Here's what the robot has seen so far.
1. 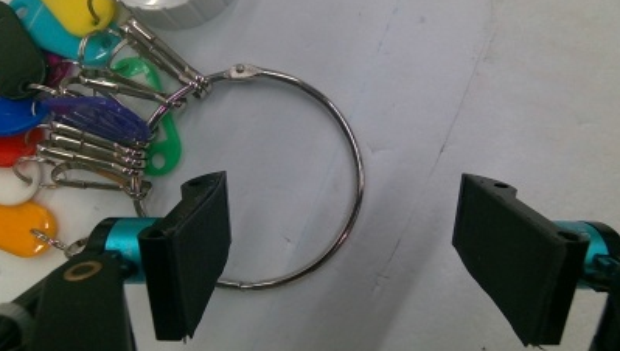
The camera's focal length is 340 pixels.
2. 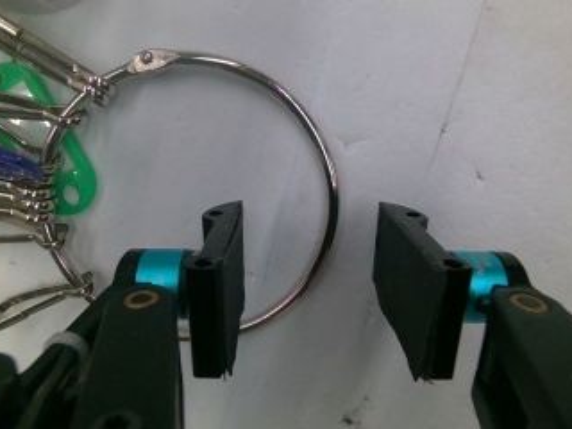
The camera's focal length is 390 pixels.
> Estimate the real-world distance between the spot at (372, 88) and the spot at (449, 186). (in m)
roughly 0.034 meters
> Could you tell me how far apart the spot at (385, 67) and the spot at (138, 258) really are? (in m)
About 0.078 meters.
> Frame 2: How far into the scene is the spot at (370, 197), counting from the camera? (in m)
Somewhere near 0.110 meters.
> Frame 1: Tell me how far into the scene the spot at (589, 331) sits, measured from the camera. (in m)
0.120 meters, roughly.
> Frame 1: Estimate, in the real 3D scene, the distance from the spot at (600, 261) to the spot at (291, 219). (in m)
~0.091 meters
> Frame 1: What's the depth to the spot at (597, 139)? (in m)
Looks like 0.123 meters.
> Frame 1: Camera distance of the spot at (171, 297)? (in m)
0.065 meters or so.
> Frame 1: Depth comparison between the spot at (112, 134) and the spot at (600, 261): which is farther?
The spot at (112, 134) sits farther back.
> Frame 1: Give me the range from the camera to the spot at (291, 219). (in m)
Its depth is about 0.130 meters.
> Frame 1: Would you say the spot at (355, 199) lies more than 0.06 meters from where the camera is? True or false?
True.
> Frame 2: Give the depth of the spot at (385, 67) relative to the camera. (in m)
That's 0.102 meters.
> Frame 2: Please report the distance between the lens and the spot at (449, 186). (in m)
Maybe 0.107 meters.
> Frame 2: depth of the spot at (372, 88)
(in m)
Looks like 0.104 meters.
